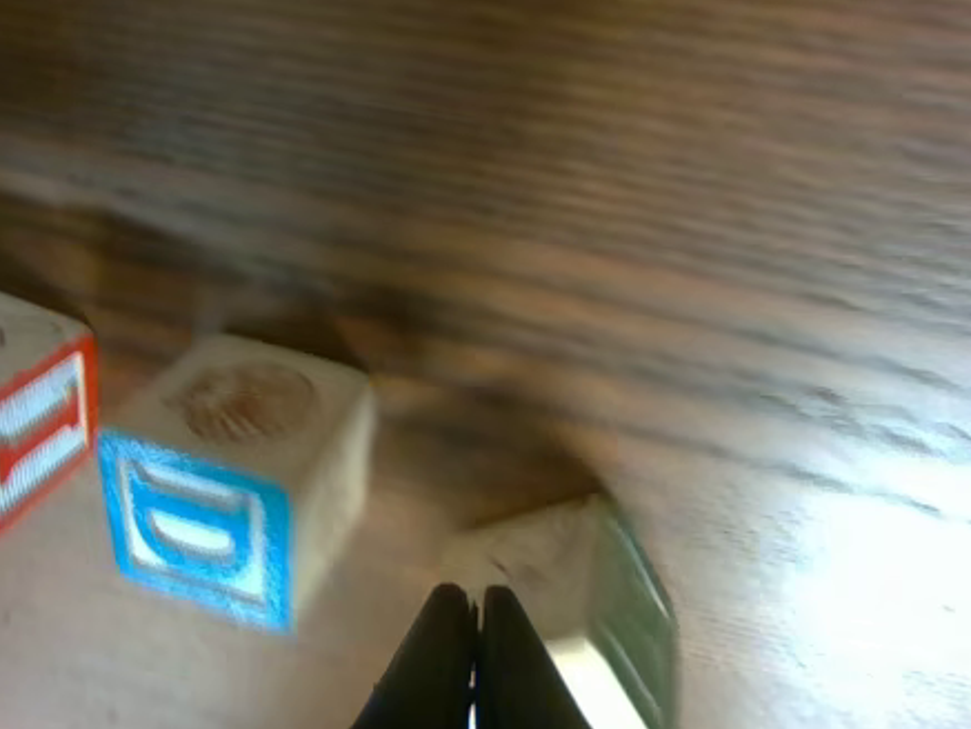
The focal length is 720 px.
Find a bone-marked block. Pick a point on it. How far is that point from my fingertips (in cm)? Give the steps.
Where the fingertips would meet: pixel (467, 622), depth ≈ 9.5 cm
Bone-marked block: pixel (236, 447), depth ≈ 10.1 cm
Ahead = object depth − fingertip depth = 10.1 − 9.5 = 0.6 cm
Right of the fingertips ≈ -3.2 cm
Down from the fingertips ≈ -2.2 cm
Distance = √(ahead² + right² + down²) = √(0.6² + (-3.2)² + (-2.2)²) = 3.9 cm
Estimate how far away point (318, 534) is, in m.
0.110
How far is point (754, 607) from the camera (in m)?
0.123
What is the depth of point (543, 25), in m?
0.089
